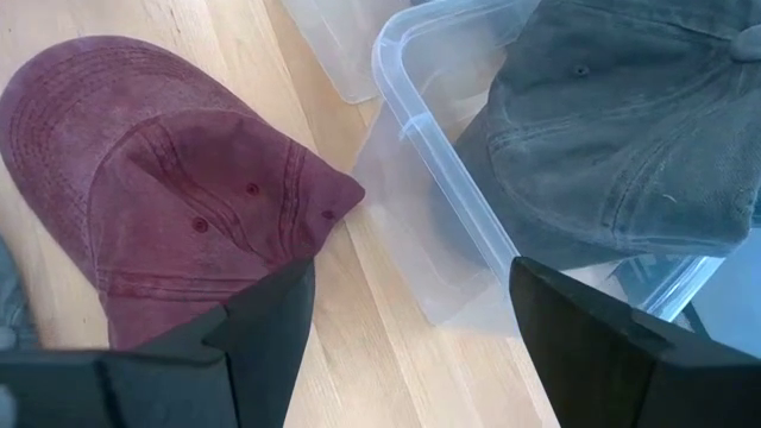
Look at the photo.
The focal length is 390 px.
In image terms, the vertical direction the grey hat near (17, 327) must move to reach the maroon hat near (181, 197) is up.
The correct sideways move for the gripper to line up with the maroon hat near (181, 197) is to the left.
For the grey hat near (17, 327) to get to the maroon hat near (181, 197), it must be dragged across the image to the right.
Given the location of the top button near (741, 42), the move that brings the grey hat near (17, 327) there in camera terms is 0.35 m to the right, 0.14 m up and 0.04 m back.
